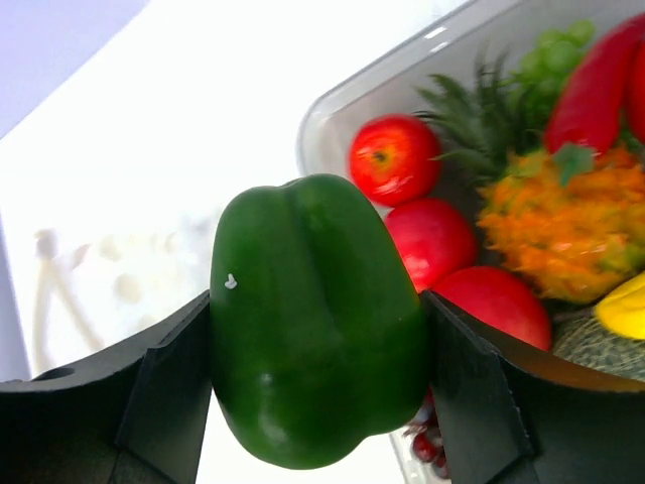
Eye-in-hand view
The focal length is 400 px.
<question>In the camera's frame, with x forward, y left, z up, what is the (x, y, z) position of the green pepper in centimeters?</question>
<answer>(10.6, 0.1, -2.3)</answer>
